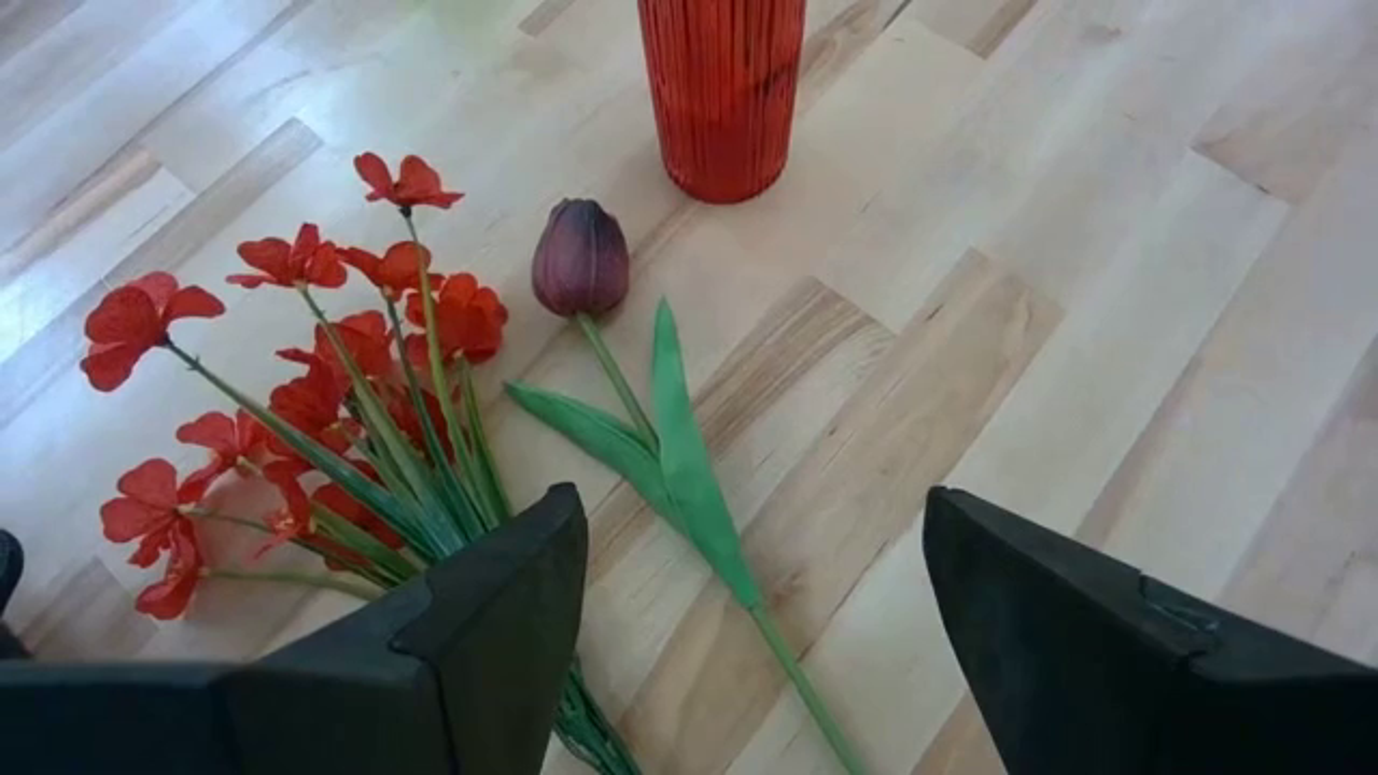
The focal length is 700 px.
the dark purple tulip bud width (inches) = 1.3
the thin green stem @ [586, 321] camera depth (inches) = 9.9
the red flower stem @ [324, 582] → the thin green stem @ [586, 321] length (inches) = 5.0
